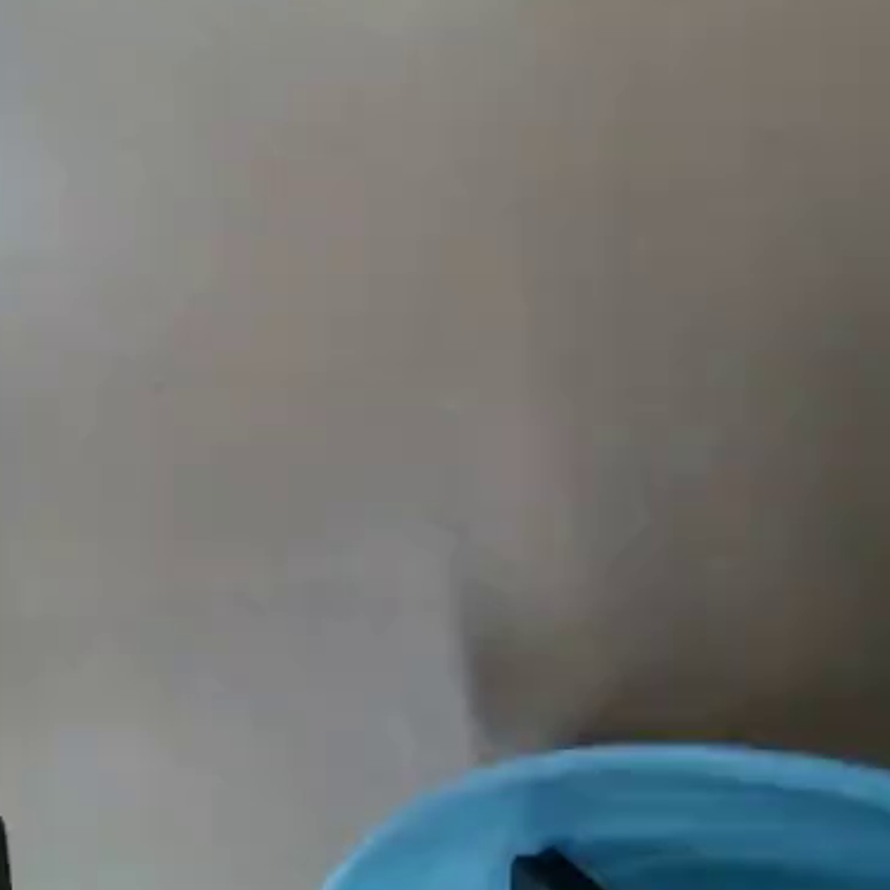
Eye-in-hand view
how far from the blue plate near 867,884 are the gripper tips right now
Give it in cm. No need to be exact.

roughly 9 centimetres

